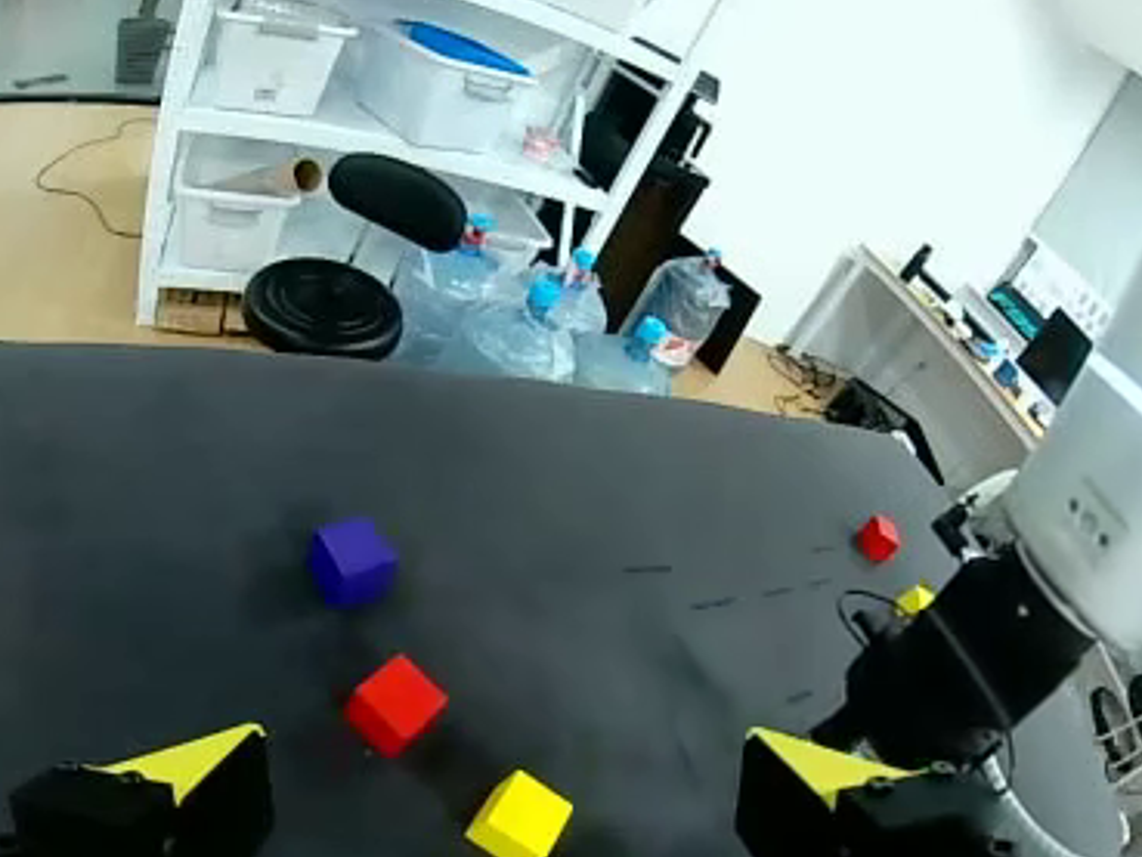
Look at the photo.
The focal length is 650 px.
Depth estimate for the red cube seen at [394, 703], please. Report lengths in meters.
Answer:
0.261
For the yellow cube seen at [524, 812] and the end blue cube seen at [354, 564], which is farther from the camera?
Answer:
end blue cube
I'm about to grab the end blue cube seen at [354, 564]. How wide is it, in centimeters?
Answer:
4.1
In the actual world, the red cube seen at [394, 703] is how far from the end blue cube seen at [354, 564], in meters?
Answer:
0.072
